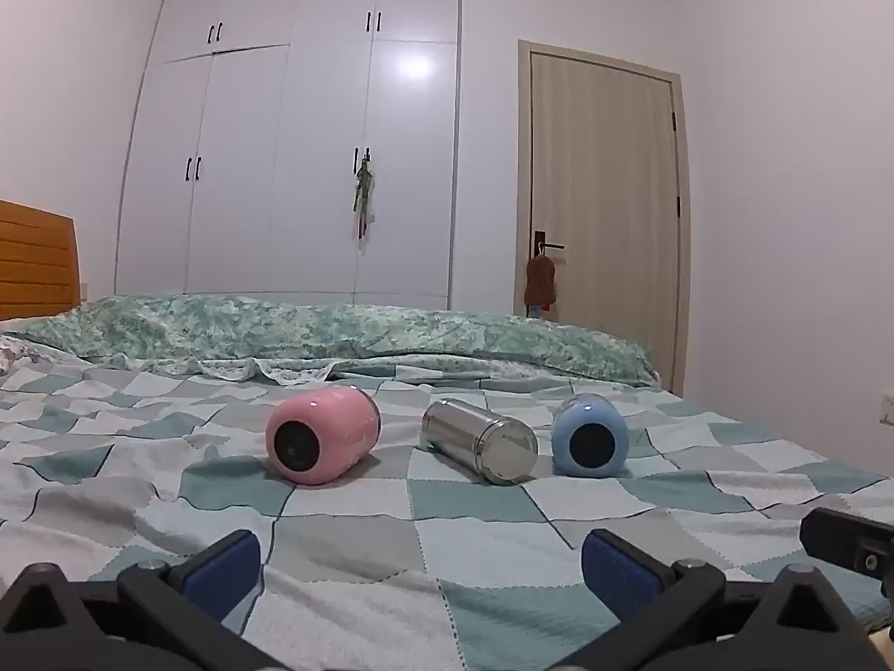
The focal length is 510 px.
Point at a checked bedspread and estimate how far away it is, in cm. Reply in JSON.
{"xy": [356, 554], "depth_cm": 29.1}
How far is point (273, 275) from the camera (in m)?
2.175
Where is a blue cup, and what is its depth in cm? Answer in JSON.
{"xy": [588, 435], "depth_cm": 46.8}
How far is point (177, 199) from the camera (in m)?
2.101
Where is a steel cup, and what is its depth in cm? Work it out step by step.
Pixel: (480, 442)
Endpoints: (466, 467), (492, 412)
Apparent span = √((492 − 466)² + (467 − 412)²) = 61 px
Actual span ≈ 5.9 cm
Depth = focal length × actual span / apparent span = 510 × 5.9 / 61 = 49.3 cm
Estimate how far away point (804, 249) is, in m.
1.401
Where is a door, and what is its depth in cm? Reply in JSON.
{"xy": [604, 194], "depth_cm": 214.7}
